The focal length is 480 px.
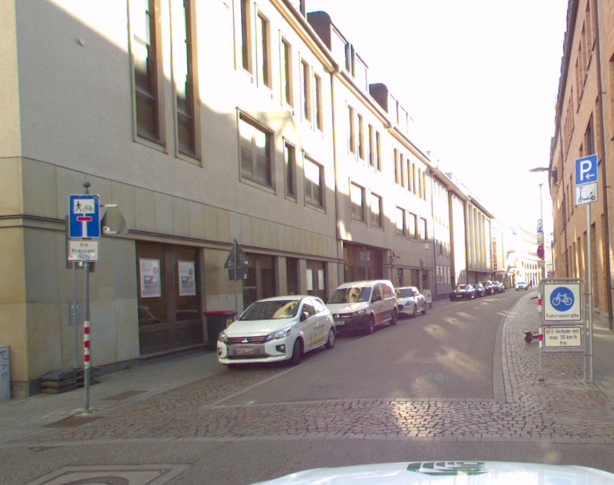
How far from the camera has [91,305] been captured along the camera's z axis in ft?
35.0

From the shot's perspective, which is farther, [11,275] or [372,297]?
[372,297]

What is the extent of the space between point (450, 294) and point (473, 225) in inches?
642

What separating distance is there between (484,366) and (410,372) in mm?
1400

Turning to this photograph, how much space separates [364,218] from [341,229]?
382 cm

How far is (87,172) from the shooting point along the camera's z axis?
35.8 ft

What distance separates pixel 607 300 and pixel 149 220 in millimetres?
13286

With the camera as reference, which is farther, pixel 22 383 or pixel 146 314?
pixel 146 314

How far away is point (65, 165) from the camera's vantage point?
414 inches

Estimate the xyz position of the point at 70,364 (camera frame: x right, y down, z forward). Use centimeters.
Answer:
(-410, 224, 1009)

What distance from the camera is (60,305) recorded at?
10071mm

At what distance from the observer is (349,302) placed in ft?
53.0

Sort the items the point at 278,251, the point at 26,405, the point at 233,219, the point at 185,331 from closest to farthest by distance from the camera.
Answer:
the point at 26,405 → the point at 185,331 → the point at 233,219 → the point at 278,251

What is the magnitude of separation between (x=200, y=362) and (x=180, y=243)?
10.3ft

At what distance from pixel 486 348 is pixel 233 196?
888cm

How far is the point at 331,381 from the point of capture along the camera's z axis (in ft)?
26.0

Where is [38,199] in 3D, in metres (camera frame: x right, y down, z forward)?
(-4.40, -0.67, 9.93)

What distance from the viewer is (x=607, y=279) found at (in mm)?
11636

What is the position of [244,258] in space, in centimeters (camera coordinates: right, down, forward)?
(-157, 48, 1455)

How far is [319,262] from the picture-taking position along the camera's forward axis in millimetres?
21816

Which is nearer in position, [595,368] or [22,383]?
[595,368]

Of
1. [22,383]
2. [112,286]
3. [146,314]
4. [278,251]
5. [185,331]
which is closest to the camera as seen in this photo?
[22,383]

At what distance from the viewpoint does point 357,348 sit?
12.0m
